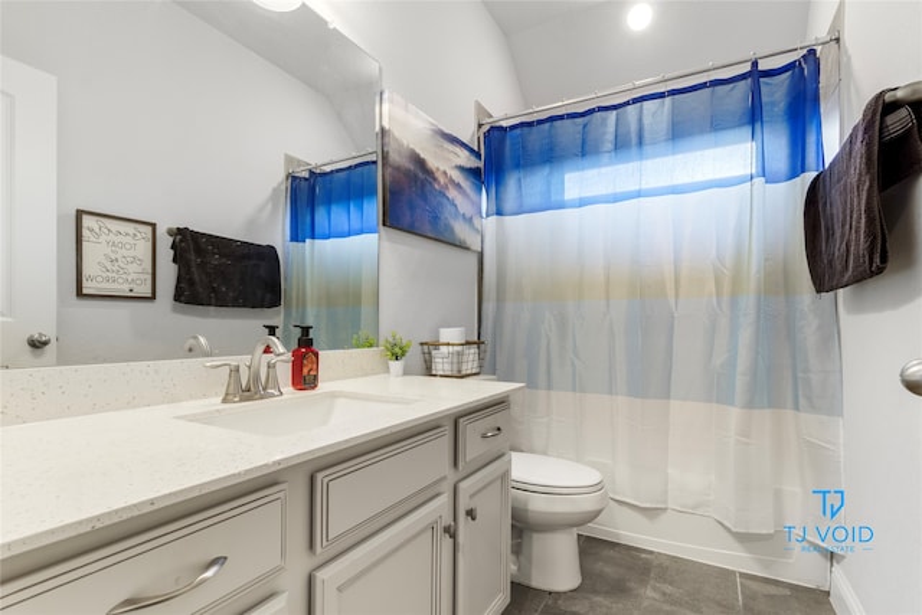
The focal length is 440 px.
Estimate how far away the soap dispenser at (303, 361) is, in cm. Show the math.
Edge pixels: (305, 324), (305, 390)
True span: about 19.1 cm
Span in the image = 390 - 324 = 66 px
Distance from the camera = focal length * true span / span in the image = 440 * 19.1 / 66 = 127.3 cm
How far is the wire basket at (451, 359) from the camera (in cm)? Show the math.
Edge pixels: (422, 359), (484, 358)
True span: about 25.2 cm
Span in the image = sqrt((484 - 422)^2 + (359 - 358)^2) = 62 px
Distance from the camera = focal length * true span / span in the image = 440 * 25.2 / 62 = 178.8 cm
